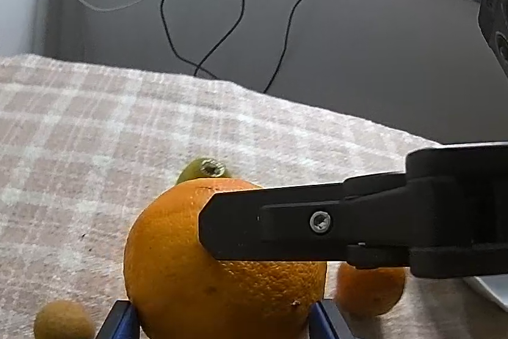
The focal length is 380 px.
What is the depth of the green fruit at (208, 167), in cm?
22.0
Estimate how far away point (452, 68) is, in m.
0.590
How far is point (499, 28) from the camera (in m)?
0.107
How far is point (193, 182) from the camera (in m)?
0.136
